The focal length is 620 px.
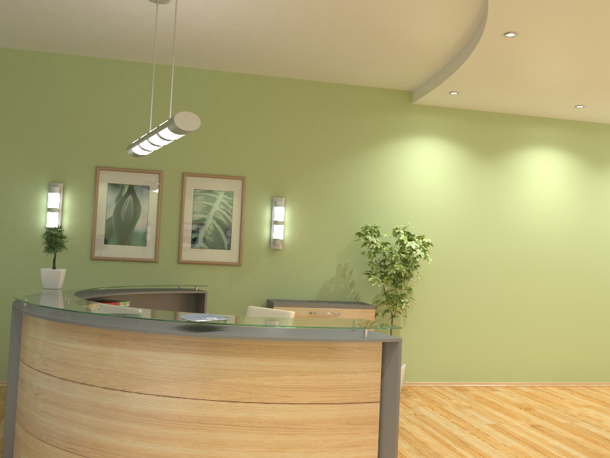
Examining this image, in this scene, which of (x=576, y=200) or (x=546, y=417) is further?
(x=576, y=200)

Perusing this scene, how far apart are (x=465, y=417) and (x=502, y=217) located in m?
2.69

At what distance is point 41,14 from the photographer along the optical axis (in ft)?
17.9

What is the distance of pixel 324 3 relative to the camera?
4927 mm

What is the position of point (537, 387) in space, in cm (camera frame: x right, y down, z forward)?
(284, 194, 757)

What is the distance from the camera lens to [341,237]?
716cm

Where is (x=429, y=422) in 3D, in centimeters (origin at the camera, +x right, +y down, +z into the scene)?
(115, 179, 572)

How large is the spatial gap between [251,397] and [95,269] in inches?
155

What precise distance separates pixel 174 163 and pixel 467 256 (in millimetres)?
3629

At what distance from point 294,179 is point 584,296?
398 cm

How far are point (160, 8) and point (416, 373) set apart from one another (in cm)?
486

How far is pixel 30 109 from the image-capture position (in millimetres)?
6479

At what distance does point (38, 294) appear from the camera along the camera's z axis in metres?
4.32

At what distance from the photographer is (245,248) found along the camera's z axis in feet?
22.7

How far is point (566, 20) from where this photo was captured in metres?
4.66

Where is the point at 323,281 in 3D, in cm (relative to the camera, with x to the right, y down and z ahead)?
(21, 60, 710)

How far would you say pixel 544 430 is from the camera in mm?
5644

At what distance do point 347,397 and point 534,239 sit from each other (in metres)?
5.20

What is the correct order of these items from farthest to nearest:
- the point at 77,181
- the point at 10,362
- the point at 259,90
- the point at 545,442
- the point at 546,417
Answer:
the point at 259,90 → the point at 77,181 → the point at 546,417 → the point at 545,442 → the point at 10,362

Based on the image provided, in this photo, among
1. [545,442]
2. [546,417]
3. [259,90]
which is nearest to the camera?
[545,442]

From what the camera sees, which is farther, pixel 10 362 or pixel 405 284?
pixel 405 284

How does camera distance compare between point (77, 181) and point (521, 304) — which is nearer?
point (77, 181)

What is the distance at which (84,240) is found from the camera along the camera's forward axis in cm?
656
